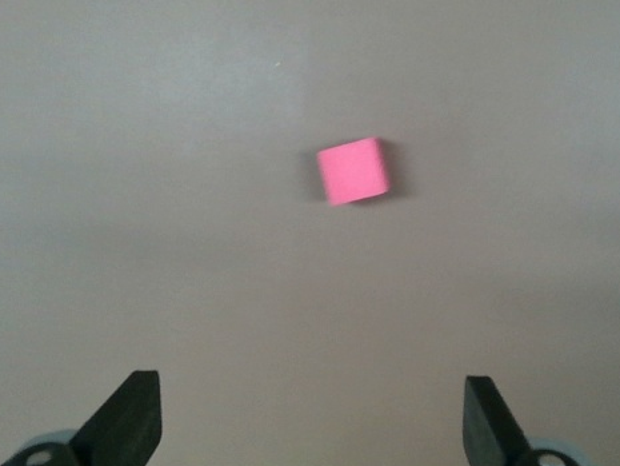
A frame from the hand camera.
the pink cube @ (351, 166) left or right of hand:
Right.
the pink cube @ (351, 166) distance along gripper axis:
15.1 in.
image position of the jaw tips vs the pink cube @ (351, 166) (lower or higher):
Lower.
